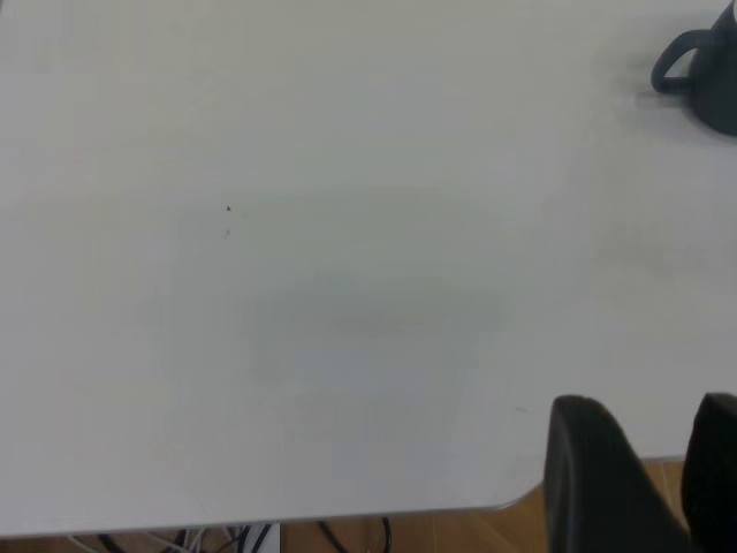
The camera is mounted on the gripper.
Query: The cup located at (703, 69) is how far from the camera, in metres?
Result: Approximately 0.549 metres
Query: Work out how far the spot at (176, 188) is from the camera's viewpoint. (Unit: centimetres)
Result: Approximately 56.2 centimetres
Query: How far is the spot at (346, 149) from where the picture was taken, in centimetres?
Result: Approximately 57.4 centimetres
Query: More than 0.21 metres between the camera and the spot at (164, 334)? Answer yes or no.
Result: Yes
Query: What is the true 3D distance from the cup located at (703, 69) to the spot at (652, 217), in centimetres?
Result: Approximately 12.3 centimetres
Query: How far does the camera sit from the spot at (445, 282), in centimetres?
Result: Approximately 51.8 centimetres
